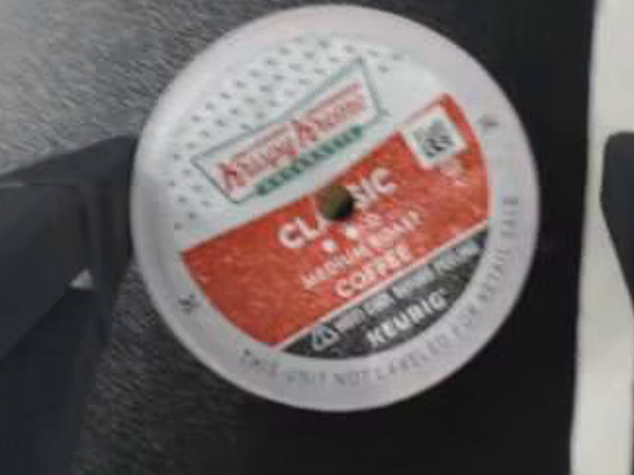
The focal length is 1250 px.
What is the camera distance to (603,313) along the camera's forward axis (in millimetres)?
188

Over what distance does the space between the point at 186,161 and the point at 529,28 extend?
0.062m

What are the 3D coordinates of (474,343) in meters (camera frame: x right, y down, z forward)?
(0.019, 0.013, 0.154)

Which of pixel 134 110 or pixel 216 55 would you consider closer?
pixel 216 55

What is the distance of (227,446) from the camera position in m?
0.194

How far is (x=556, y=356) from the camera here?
0.622ft

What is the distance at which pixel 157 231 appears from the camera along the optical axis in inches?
6.10

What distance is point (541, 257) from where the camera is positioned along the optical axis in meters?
0.188

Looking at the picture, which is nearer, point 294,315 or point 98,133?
point 294,315

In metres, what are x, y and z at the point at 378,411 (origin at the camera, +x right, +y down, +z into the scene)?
(0.009, 0.027, 0.192)

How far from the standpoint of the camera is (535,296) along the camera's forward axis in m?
0.189

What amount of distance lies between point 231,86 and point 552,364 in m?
0.070

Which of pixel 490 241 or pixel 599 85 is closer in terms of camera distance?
pixel 490 241

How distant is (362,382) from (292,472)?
0.142 ft

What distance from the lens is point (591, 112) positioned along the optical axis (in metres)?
0.186

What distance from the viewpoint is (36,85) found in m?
0.193

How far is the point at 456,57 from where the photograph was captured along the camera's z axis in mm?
151

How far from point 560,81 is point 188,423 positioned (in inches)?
3.04

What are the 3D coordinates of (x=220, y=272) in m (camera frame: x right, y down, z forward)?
(-0.012, 0.004, 0.156)
